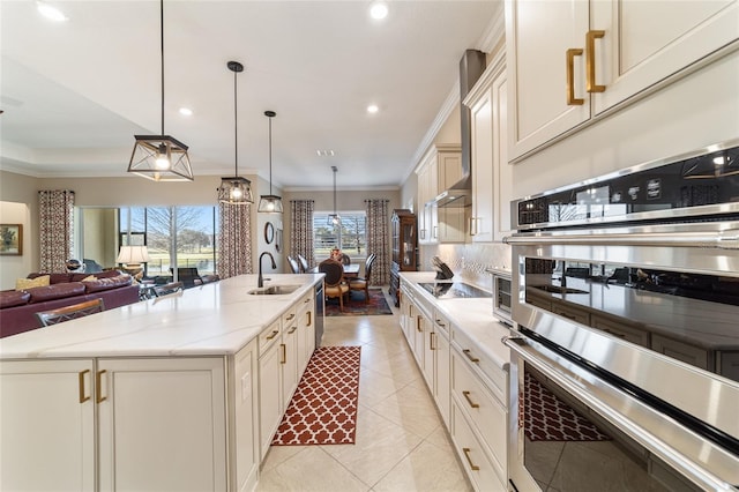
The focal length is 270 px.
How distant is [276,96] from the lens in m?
3.17

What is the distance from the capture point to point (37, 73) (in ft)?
9.25

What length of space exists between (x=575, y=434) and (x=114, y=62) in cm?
411

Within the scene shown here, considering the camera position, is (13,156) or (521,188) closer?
(521,188)

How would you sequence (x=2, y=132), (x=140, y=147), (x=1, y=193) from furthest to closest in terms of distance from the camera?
(x=1, y=193) → (x=2, y=132) → (x=140, y=147)

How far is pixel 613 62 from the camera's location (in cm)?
61

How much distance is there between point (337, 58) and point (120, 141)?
4943 mm

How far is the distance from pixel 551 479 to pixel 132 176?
28.7 feet

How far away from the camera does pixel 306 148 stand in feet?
16.2

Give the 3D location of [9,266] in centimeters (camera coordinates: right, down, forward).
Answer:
(-744, 42, 562)

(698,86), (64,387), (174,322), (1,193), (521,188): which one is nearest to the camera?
(698,86)

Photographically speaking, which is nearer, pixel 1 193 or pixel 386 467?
pixel 386 467

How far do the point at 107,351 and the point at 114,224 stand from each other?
844 centimetres

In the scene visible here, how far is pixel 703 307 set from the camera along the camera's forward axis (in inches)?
17.2

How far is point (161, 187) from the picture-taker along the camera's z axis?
6.32 metres

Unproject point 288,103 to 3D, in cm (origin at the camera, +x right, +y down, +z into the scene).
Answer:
(-100, -175, 333)

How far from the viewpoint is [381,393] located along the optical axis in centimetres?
255

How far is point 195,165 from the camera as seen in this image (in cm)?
608

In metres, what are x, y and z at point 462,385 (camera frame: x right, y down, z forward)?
(0.53, 0.80, 1.56)

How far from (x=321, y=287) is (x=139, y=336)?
8.18 ft

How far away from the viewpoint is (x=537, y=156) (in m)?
0.91

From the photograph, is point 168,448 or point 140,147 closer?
point 168,448

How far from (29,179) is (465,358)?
9501 millimetres
